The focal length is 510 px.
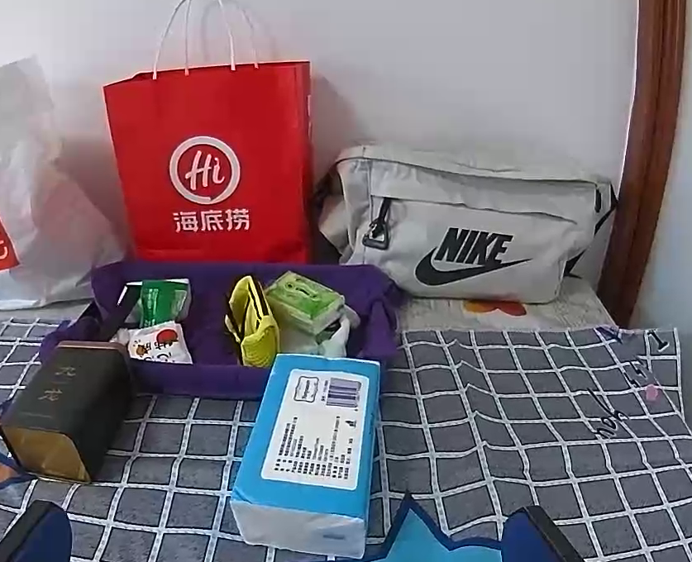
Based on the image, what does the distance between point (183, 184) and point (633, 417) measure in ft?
1.865

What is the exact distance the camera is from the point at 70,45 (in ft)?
1.968

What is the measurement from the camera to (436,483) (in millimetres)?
383

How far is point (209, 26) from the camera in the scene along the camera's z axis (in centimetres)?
61.0

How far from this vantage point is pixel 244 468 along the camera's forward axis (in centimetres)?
32.3

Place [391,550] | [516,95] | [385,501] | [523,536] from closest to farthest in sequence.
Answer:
[523,536], [391,550], [385,501], [516,95]

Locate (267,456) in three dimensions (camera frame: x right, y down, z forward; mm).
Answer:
(-53, 120, 331)

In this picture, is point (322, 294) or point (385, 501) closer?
point (385, 501)

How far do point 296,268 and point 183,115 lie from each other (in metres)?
0.230

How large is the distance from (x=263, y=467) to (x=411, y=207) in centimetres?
37.5

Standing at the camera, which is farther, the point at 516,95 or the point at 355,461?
the point at 516,95

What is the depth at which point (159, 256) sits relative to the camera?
0.640 meters

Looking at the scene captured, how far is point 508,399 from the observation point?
1.571 feet

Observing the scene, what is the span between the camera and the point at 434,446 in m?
0.418

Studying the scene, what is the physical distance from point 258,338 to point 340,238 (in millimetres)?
242

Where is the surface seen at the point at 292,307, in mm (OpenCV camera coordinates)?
(-53, 26, 505)

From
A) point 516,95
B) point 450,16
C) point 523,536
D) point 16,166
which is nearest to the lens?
point 523,536

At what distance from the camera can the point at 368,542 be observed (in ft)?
1.089

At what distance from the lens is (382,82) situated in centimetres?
65.9

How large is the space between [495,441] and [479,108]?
46.6 cm

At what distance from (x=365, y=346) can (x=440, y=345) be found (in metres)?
0.098

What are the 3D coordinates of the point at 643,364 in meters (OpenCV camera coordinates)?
(0.366, 0.086, 0.542)
